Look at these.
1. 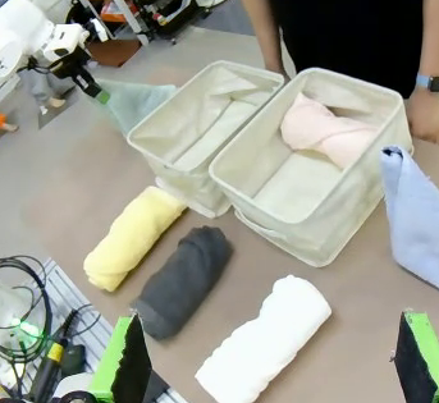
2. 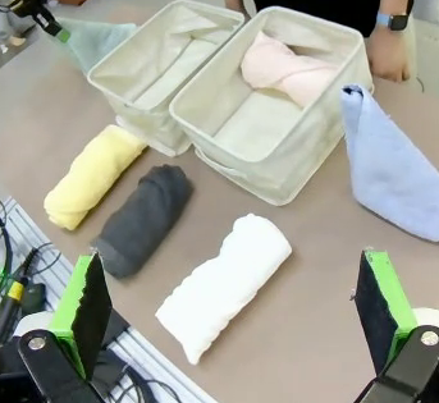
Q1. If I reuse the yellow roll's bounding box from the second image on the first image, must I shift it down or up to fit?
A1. Down

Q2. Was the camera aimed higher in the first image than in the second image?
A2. Yes

